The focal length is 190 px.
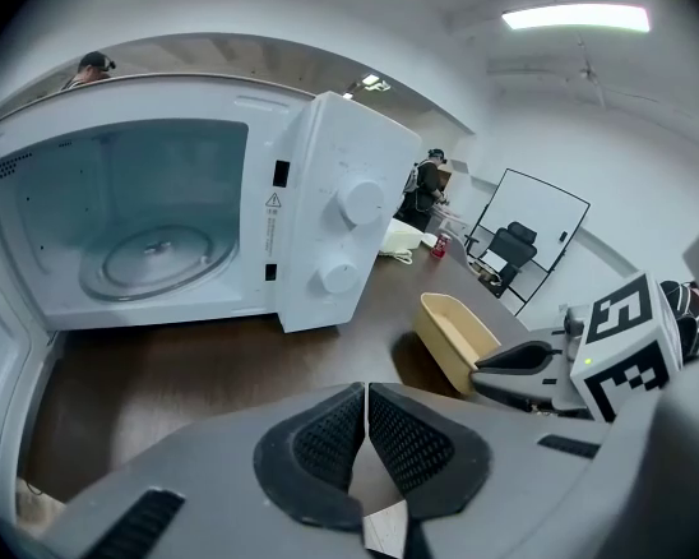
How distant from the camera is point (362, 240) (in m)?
0.19

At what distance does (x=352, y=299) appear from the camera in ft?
0.80

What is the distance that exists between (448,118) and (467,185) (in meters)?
1.10

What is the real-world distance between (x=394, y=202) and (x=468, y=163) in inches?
137.60

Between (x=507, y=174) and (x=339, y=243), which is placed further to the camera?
(x=507, y=174)

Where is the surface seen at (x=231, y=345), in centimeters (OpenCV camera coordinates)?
(-14.3, 7.7, 20.7)

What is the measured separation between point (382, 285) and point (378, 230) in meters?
0.23

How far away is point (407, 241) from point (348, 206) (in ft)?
1.50

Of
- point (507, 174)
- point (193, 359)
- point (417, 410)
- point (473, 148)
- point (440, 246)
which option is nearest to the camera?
point (417, 410)

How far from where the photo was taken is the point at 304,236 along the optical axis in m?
0.16

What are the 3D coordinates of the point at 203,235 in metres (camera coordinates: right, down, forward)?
(-0.252, -0.077, 0.290)

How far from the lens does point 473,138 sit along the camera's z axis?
2387 mm

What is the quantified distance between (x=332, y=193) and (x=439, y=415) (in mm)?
158

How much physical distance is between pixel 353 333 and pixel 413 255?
432 millimetres

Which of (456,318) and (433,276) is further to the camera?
(433,276)

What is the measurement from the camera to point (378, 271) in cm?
46.1

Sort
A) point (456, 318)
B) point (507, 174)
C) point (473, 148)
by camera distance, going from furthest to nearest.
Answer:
point (473, 148) > point (507, 174) > point (456, 318)

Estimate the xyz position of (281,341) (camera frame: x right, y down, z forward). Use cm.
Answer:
(-8.8, 7.8, 23.3)

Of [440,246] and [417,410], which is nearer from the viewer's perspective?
[417,410]

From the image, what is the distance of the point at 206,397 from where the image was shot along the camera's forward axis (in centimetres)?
15.1

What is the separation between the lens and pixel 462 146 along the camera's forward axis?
8.473ft

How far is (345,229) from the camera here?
0.17 m

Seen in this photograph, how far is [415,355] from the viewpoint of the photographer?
10.70 inches
